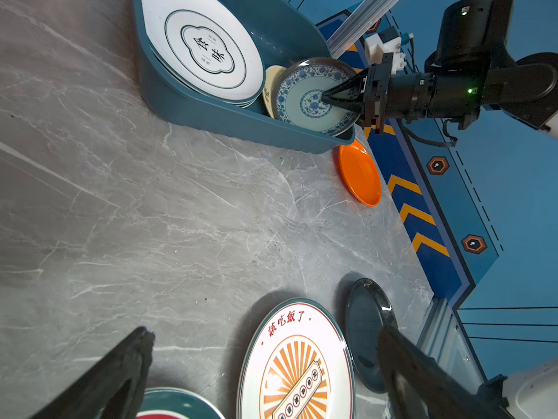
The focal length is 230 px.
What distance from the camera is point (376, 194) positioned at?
545 mm

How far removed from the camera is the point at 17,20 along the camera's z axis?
19.7 cm

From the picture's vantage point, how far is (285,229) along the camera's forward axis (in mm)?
345

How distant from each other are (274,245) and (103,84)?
260mm

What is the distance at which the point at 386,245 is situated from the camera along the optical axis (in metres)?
0.54

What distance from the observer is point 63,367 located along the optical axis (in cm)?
16.0

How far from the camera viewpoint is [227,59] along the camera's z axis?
33.2 cm

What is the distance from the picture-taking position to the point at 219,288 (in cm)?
25.4

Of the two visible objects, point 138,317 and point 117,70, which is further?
point 117,70

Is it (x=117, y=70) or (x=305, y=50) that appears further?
(x=305, y=50)

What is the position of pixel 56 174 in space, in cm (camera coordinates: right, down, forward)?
(-18.8, -2.8, 18.6)

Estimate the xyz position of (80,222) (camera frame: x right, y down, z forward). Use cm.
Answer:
(-16.8, 1.0, 18.8)

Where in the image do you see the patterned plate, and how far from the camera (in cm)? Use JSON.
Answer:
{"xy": [295, 112], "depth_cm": 39.4}

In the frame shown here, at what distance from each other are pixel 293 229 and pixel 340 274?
0.12 meters

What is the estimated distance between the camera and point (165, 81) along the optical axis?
0.20 meters

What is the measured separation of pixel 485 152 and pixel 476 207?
0.395 ft

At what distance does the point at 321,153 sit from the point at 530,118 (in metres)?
0.26

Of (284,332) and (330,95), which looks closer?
(284,332)
